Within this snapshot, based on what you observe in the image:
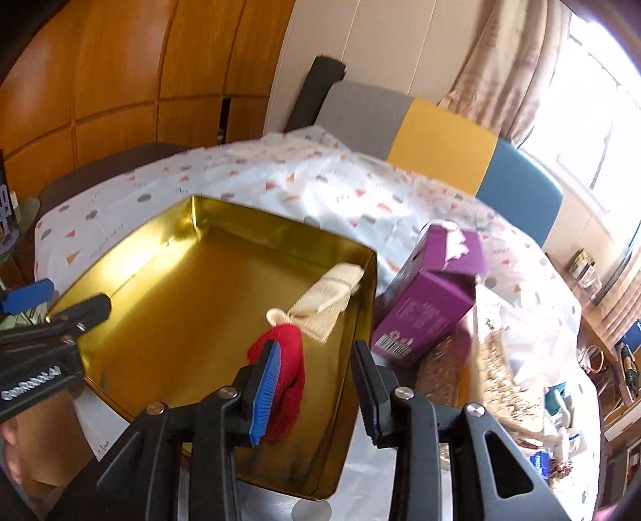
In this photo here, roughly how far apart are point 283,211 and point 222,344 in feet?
0.884

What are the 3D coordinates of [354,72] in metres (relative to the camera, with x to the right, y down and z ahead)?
(0.203, -1.070, 0.917)

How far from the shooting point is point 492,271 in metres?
0.467

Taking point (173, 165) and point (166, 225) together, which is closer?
point (166, 225)

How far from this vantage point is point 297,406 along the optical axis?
0.173 metres

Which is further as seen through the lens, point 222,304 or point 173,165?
point 173,165

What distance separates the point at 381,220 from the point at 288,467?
1.516 feet

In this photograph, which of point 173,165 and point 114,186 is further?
point 173,165

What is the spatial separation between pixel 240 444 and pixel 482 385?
0.518ft

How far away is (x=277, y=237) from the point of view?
0.332 metres

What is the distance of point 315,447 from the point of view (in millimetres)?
167

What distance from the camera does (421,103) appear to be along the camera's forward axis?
0.733 m

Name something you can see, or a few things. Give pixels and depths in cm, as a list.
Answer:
- gold tin box (281, 225): 31.9 cm
- beige cuff (328, 298): 25.1 cm
- purple carton (425, 313): 19.8 cm

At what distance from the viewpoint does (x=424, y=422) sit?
2.37 inches

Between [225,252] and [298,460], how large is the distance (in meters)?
0.261

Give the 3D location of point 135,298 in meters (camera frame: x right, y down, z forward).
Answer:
(-0.202, 0.020, 0.224)

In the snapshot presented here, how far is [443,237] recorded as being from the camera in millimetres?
211

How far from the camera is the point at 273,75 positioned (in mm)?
1107
